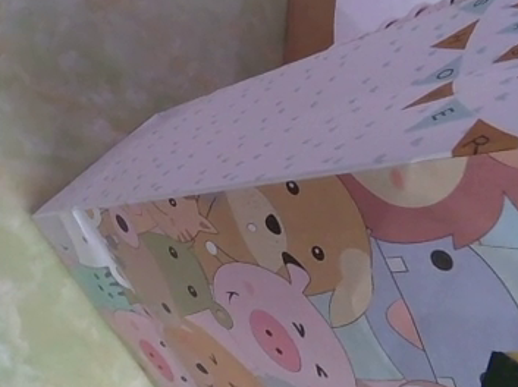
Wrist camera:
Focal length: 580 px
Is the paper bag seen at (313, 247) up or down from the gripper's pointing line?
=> down
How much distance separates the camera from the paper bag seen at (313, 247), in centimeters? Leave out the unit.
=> 17.1
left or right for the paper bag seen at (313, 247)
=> right
